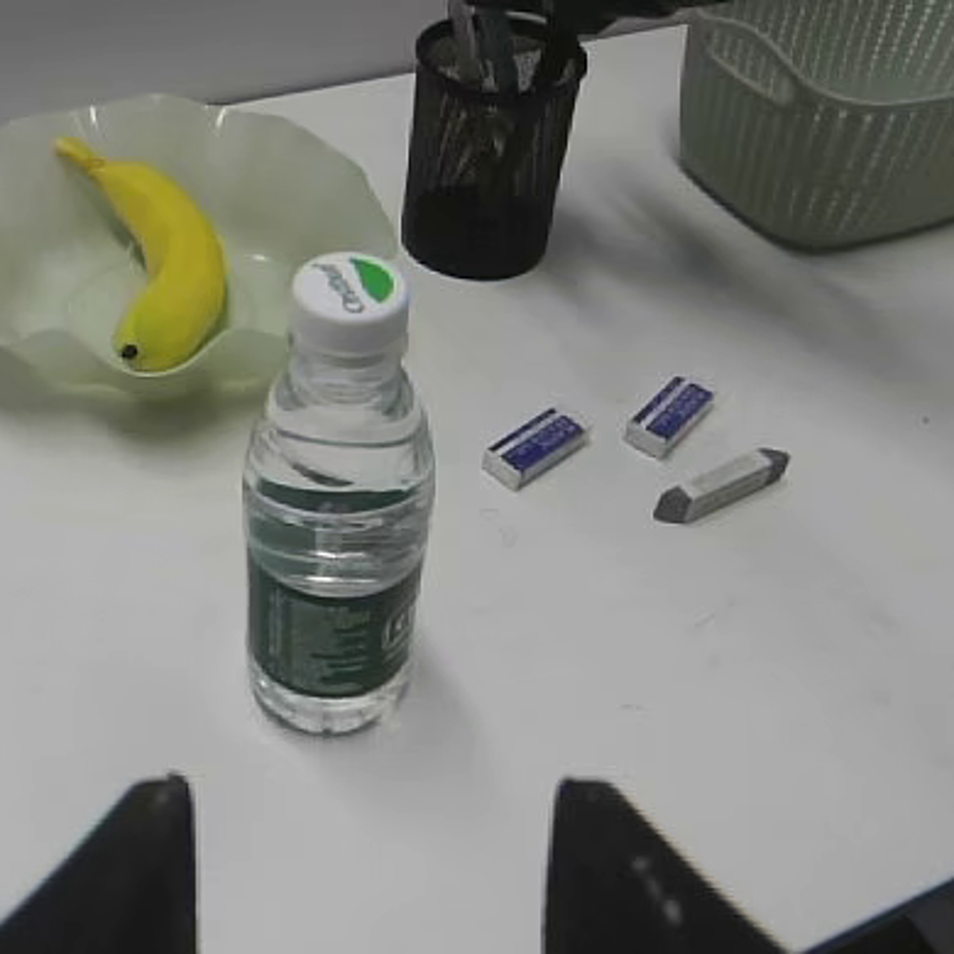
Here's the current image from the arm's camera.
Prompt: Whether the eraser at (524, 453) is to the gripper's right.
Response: yes

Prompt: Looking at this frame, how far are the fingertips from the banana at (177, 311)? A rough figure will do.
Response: 0.42m

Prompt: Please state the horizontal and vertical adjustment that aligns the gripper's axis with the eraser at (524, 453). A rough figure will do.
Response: right 0.07m and down 0.07m

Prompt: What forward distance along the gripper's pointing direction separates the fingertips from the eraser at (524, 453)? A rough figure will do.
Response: 0.39m

